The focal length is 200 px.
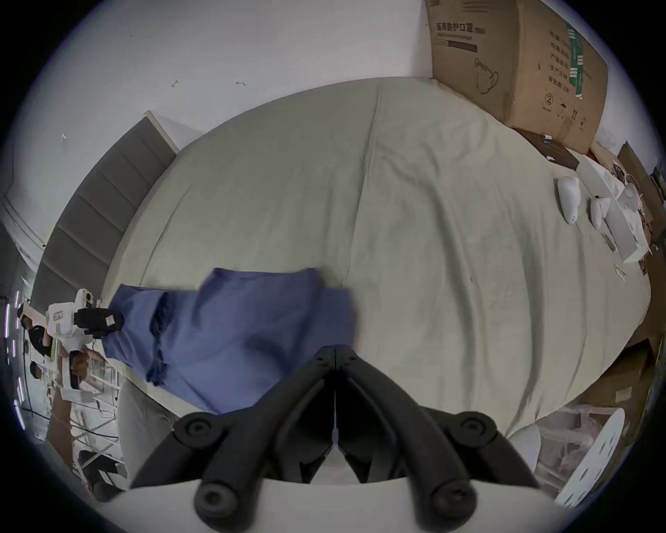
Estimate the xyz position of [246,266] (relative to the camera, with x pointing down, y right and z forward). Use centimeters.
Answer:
(0.0, -11.4, 24.5)

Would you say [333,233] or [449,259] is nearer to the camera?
[449,259]

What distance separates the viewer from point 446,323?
15.9 cm

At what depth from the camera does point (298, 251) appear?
0.766ft

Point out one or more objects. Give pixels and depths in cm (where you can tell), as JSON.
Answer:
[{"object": "grey padded headboard", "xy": [94, 216]}, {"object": "shirt", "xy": [233, 324], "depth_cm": 20.8}]

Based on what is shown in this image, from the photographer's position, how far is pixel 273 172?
1.090 feet

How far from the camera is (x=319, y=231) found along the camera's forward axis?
0.786 ft

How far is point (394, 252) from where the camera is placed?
0.668ft

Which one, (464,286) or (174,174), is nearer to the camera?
(464,286)

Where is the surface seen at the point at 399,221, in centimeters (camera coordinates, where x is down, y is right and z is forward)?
(-5.3, 7.8, 21.9)

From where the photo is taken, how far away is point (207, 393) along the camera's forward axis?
0.171 meters

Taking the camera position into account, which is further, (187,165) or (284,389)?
(187,165)

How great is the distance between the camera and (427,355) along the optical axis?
0.499ft

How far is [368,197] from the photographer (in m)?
0.245

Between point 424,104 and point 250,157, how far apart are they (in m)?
0.479

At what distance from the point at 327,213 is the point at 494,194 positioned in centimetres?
24.6

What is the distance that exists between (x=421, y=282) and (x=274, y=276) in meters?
0.162

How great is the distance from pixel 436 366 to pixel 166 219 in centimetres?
63.9
